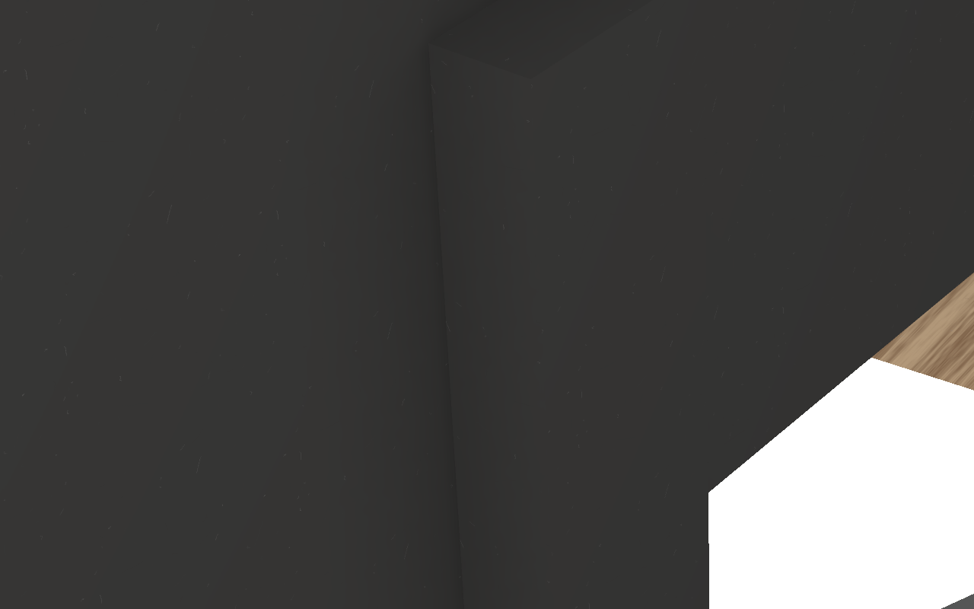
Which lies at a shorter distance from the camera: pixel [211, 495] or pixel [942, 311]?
Pixel [211, 495], it seems.
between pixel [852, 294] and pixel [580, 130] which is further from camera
I think pixel [852, 294].
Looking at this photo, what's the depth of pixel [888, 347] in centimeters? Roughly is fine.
Pixel [888, 347] sits about 244 cm away.
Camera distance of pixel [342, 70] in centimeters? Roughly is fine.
59 cm, roughly.
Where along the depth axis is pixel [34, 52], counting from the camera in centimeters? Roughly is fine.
It's 52 cm away.
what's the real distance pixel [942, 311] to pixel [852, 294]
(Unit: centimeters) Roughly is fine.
roughly 172 cm
